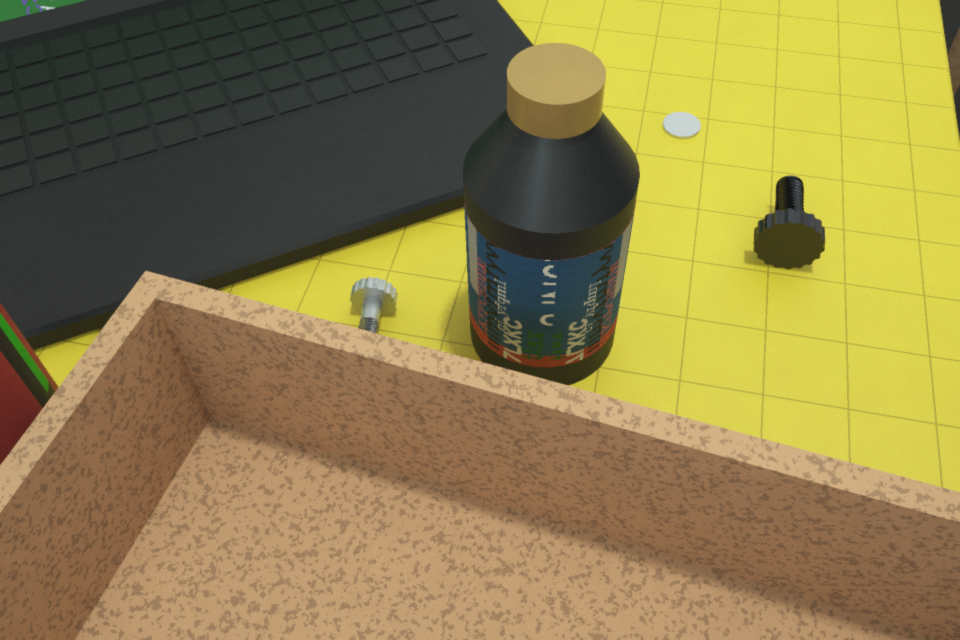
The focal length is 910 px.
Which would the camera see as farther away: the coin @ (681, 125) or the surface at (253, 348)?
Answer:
The coin @ (681, 125).
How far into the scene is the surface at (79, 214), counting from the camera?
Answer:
16.0 inches.
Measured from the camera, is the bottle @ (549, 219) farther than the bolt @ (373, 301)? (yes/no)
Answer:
No.
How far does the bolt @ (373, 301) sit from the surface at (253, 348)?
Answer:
3.2 inches.
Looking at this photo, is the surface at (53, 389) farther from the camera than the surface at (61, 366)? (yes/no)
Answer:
No.
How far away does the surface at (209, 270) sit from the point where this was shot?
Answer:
15.2 inches.
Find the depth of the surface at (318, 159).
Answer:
16.8 inches.
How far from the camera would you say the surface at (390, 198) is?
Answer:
16.1 inches.
